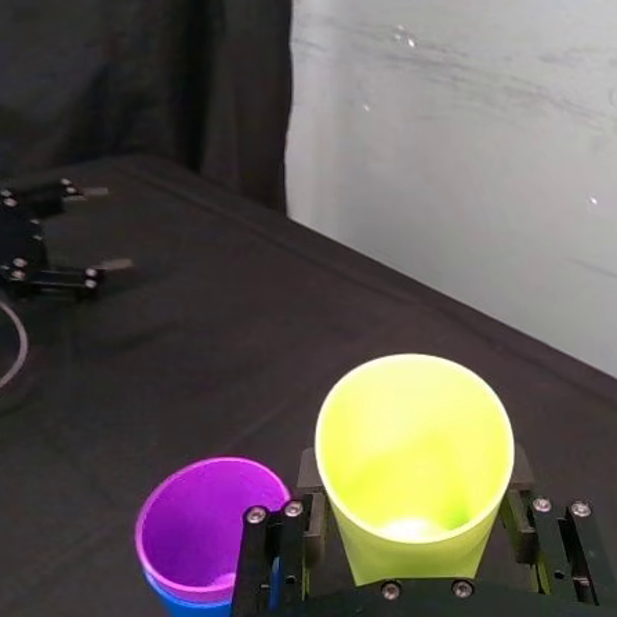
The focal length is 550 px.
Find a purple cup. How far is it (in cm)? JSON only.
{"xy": [189, 523], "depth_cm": 25.8}
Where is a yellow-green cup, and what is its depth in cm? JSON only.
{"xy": [414, 438], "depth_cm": 18.5}
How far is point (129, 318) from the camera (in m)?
0.494
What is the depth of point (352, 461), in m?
0.181
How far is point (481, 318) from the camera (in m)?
0.523
